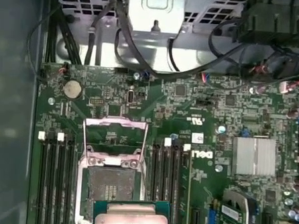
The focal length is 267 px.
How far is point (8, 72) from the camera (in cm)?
21.7
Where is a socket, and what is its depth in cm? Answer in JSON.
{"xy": [106, 180], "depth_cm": 29.6}
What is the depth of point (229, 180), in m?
0.300
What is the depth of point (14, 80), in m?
0.233
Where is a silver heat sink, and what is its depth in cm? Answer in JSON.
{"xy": [254, 154], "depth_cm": 29.3}
